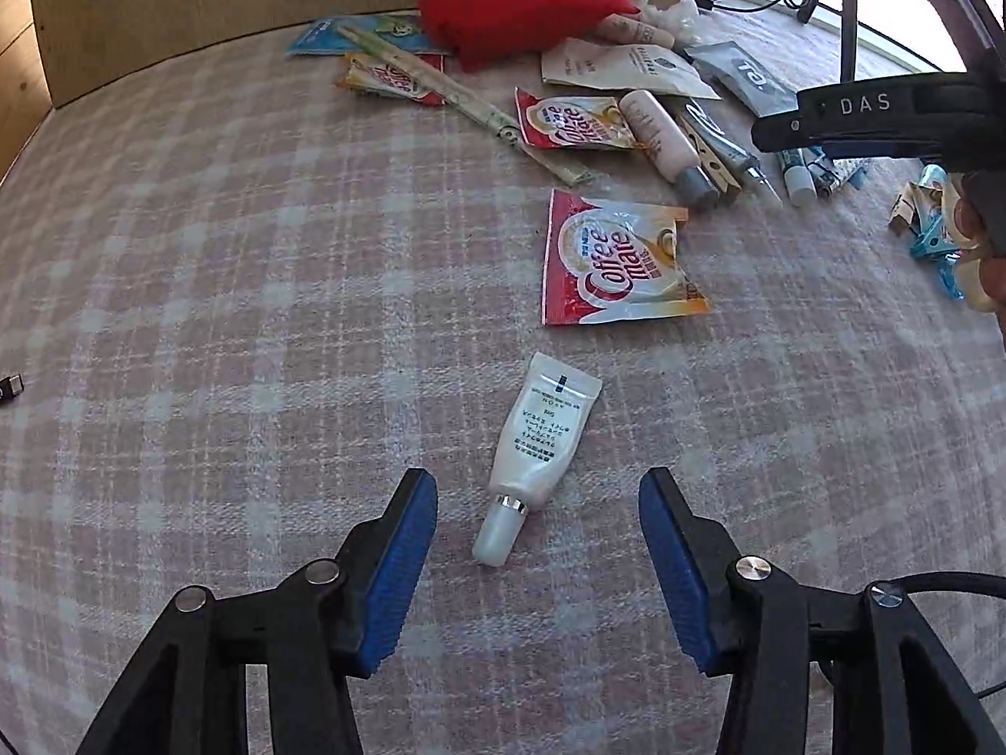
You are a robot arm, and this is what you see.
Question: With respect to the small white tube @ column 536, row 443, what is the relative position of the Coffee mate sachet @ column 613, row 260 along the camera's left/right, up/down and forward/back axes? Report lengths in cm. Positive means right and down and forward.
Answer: [2.9, -6.2, 4.0]

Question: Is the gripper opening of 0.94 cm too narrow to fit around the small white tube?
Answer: yes

